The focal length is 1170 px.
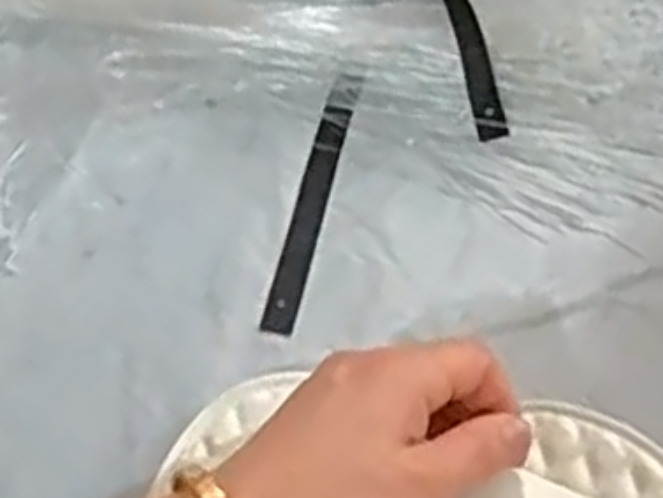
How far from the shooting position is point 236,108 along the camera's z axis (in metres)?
0.596

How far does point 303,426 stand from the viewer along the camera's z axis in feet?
1.255

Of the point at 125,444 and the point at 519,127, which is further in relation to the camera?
the point at 519,127

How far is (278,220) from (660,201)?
0.181 m

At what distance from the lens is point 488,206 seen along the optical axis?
1.809 ft

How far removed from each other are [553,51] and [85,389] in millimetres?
280

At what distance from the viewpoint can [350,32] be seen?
24.07 inches

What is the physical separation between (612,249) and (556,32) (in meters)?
0.124

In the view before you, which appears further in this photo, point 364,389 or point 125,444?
point 125,444

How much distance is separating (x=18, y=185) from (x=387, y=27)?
0.204 metres

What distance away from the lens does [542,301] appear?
52.2 centimetres

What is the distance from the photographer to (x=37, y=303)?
0.543 m

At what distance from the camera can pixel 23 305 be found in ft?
1.785

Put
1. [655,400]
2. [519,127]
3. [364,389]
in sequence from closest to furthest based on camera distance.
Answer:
1. [364,389]
2. [655,400]
3. [519,127]

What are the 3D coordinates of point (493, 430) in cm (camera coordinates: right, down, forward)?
(5.7, 6.3, 41.5)

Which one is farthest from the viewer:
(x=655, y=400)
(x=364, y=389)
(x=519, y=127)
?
(x=519, y=127)

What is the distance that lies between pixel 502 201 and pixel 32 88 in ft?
0.824

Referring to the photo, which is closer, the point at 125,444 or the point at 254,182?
the point at 125,444

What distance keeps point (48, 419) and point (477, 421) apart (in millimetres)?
197

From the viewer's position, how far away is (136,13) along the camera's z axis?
0.630m

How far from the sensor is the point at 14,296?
0.547 m

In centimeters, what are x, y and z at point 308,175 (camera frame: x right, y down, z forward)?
(-1.1, -3.6, 57.0)

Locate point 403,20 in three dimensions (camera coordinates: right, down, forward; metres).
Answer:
(0.038, -0.120, 0.609)
